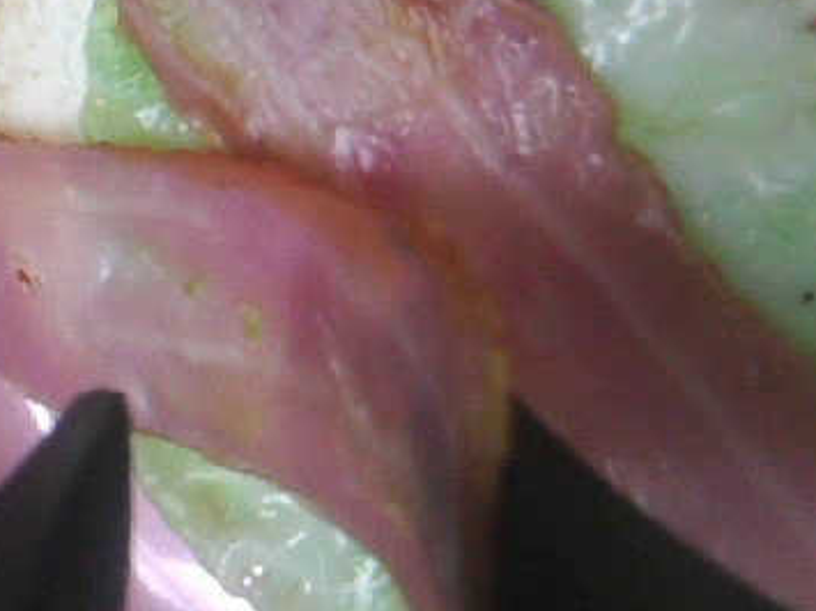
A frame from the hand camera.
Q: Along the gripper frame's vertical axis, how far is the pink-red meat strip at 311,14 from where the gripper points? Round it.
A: 2 inches up.
